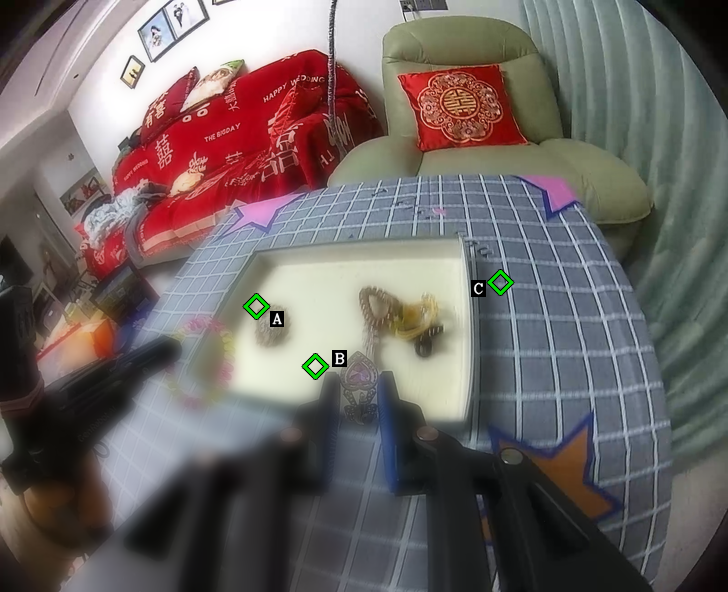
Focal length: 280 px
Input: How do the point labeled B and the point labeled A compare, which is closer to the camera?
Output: The point labeled B
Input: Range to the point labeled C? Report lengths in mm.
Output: 286 millimetres
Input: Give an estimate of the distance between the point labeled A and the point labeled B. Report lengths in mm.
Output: 139 millimetres
